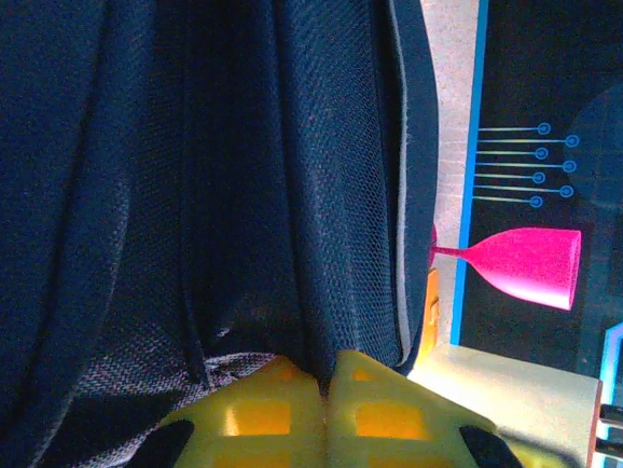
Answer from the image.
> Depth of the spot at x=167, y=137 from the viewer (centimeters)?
9.4
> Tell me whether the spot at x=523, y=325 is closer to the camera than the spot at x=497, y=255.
no
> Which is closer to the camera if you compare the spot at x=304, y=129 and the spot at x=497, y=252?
spot at x=304, y=129
